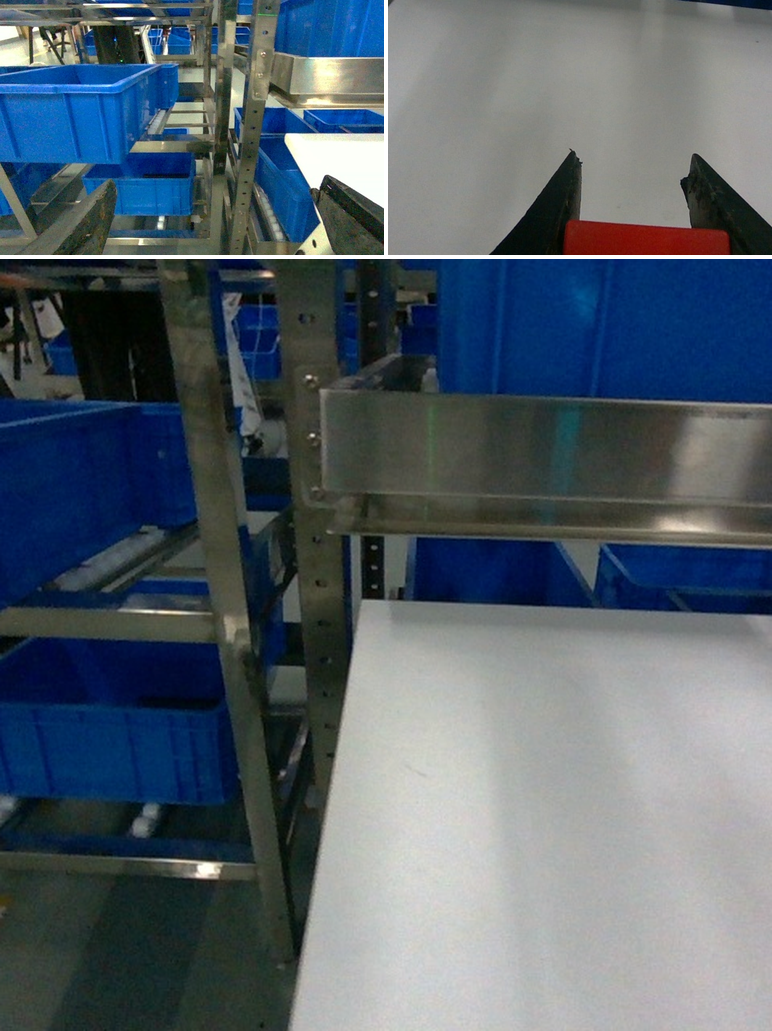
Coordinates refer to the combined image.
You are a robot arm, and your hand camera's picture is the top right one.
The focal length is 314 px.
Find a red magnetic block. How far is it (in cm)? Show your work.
Pixel: (645, 248)
Endpoints: (563, 246), (729, 246)
Size in pixels = 729 - 563 = 166 px
Physical size ~ 3.4 cm
Depth = focal length * physical size / size in pixels = 314 * 3.4 / 166 = 6.4 cm
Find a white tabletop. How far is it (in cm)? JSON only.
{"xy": [582, 71], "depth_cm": 35.9}
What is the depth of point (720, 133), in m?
0.318
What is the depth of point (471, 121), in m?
0.312
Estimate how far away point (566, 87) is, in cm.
34.3
